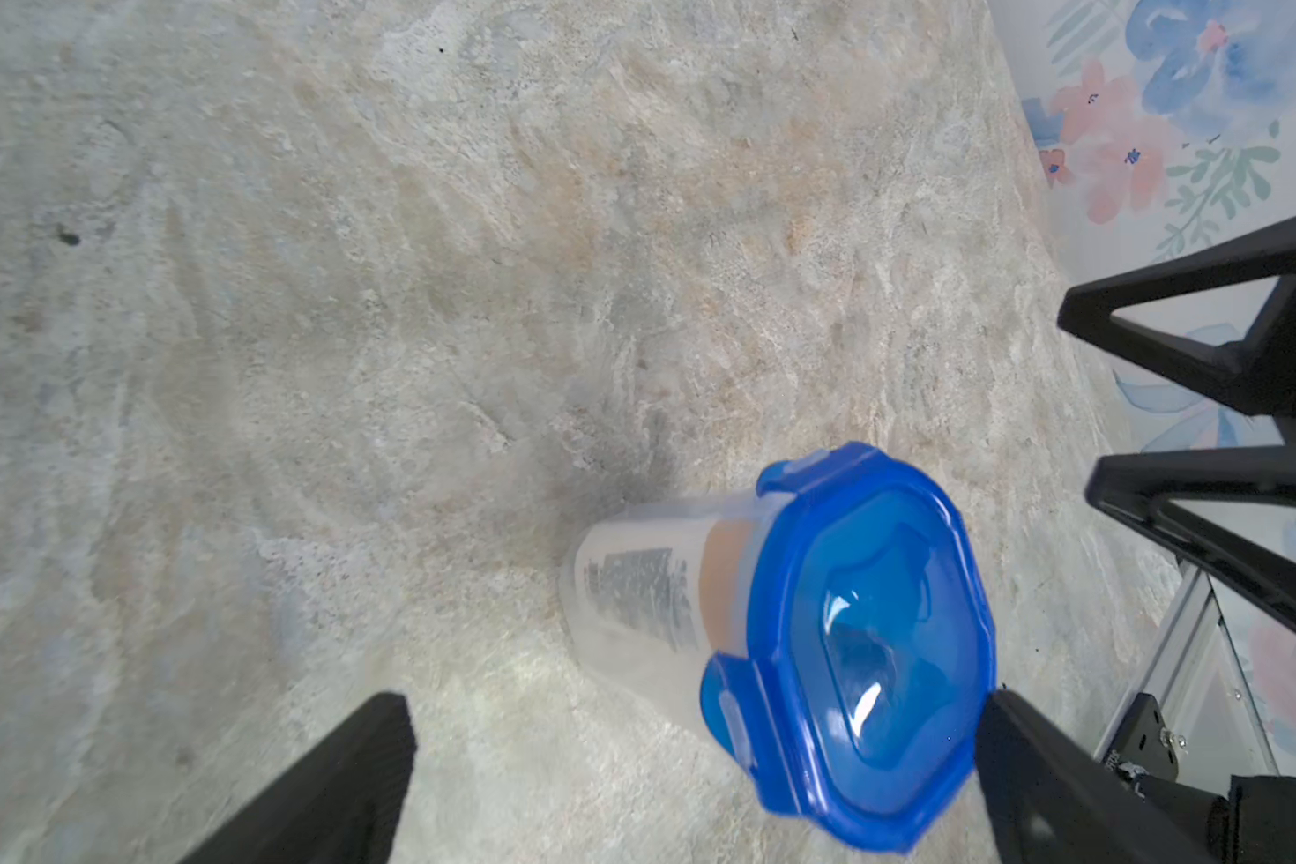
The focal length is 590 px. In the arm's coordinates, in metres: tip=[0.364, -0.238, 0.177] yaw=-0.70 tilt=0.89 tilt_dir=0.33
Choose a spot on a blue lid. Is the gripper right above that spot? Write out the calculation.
Blue lid: at (848, 708)
Spot straight below the gripper: (472, 618)
Error right in the image ≈ 0.057 m
Error up in the image ≈ -0.011 m
Image right, in the arm's axes = (cos(yaw), sin(yaw)) = (cos(-0.70), sin(-0.70)) = (0.765, -0.644)
Image up, in the arm's axes = (-sin(yaw), cos(yaw)) = (0.644, 0.765)
Move = error right × image right + error up × image up = 0.057 × (0.765, -0.644) + (-0.011) × (0.644, 0.765) = (0.037, -0.045) m
Goal = tip + move = (0.364, -0.238) + (0.037, -0.045) = (0.401, -0.283) m
Length of the move = √(0.037² + (-0.045)²) = 0.058 m
Lined up (within 0.02 m)? 0.058 ≥ 0.02, so no
